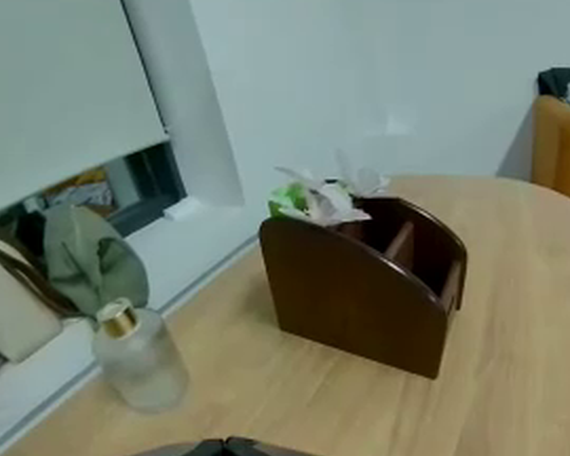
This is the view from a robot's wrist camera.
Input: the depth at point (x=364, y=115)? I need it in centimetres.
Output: 159.7
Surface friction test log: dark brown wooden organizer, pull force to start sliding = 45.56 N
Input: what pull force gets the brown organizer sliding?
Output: It takes 45.56 N to start the organizer sliding.
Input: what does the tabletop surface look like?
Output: It has a light wood grain finish.
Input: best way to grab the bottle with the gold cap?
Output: gently, around the body
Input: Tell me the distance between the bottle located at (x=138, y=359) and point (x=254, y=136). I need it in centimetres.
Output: 78.5
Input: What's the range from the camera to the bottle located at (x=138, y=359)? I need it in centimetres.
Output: 22.4
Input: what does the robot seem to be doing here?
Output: It may be about to handle items on the table, but no grasp is in progress so the exact task isn't clear.
